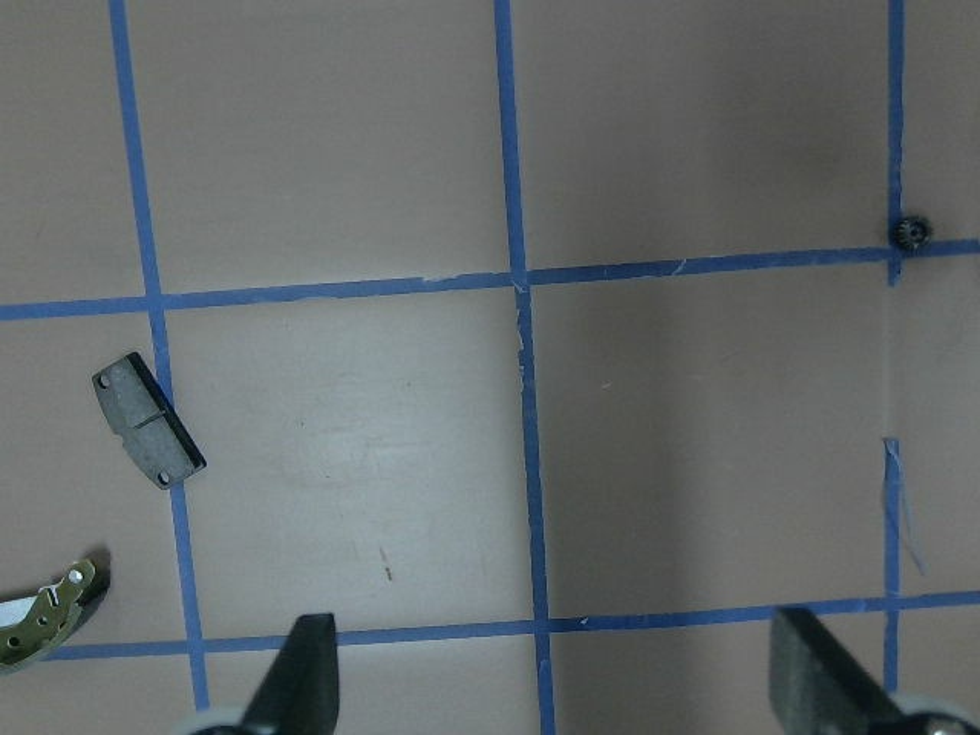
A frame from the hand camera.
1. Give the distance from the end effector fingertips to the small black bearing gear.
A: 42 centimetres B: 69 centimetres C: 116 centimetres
A
